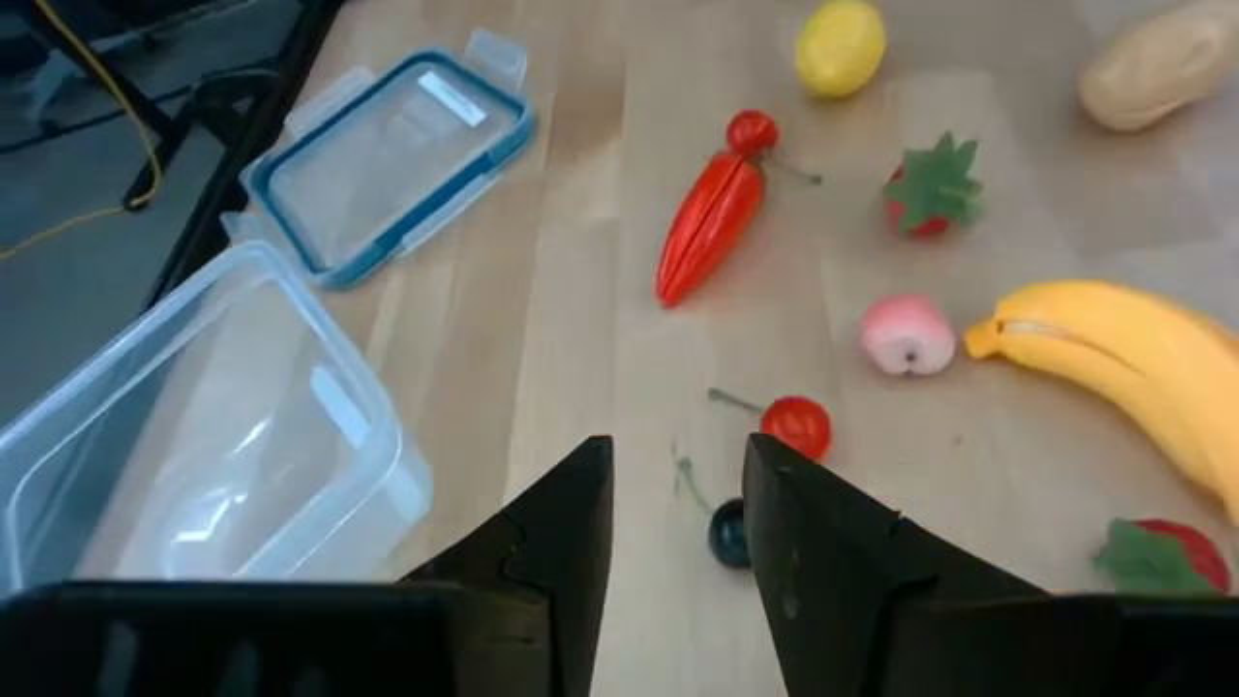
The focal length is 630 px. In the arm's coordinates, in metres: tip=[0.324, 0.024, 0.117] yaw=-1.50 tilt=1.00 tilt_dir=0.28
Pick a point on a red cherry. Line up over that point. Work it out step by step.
Red cherry: pixel (794, 426)
Going straight down, the gripper lands at: (773, 623)
Error right in the picture ≈ 0.018 m
Error up in the picture ≈ 0.059 m
Picture right, in the arm's axes = (cos(yaw), sin(yaw)) = (cos(-1.50), sin(-1.50)) = (0.071, -0.997)
Picture up, in the arm's axes = (-sin(yaw), cos(yaw)) = (0.997, 0.071)
Move = error right * picture right + error up * picture up = 0.018 * (0.071, -0.997) + 0.059 * (0.997, 0.071) = (0.060, -0.014) m
New position = tip + move = (0.324, 0.024) + (0.060, -0.014) = (0.384, 0.010) m
Distance to move = sqrt(0.060^2 + (-0.014)^2) = 0.062 m
Lined up before moving (within 0.02 m)? 0.062 >= 0.02, so no
